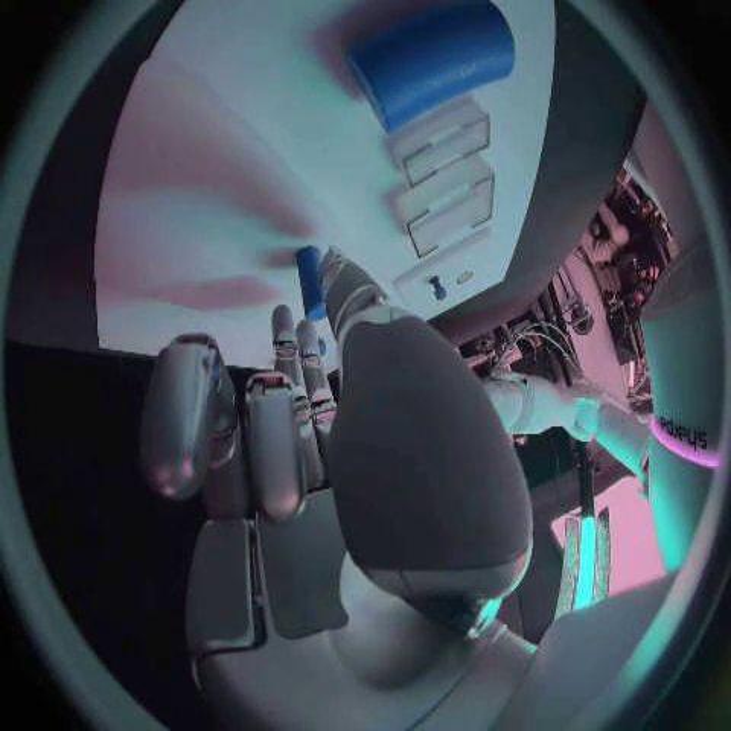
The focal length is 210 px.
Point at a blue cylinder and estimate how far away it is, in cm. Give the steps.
Location: (308, 259)
Opposite edges: (306, 247), (314, 319)
Size in the image = sqrt((314 - 306)^2 + (319 - 247)^2) = 72 px
True size ≈ 4.0 cm
Depth = focal length * true size / size in the image = 210 * 4.0 / 72 = 11.7 cm
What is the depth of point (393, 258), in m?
0.169
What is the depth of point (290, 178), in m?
0.080
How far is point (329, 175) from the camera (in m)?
0.086
